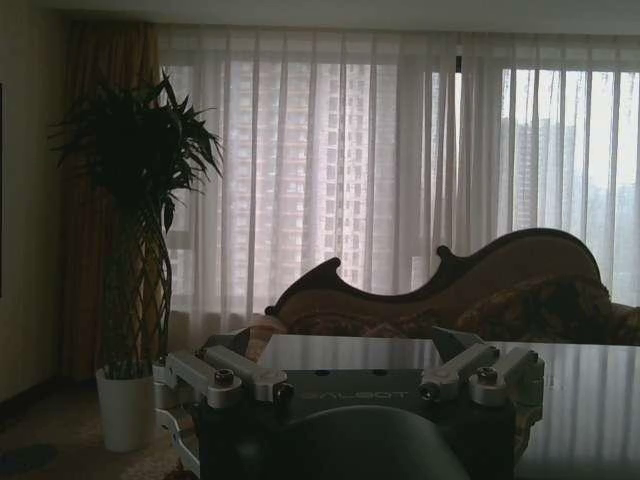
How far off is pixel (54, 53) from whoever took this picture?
2298 mm

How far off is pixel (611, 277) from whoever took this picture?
2550 mm

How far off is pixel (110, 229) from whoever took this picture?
2381 mm

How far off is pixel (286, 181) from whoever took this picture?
2555 mm

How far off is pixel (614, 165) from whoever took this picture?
2552 mm

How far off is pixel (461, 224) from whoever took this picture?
2566 mm

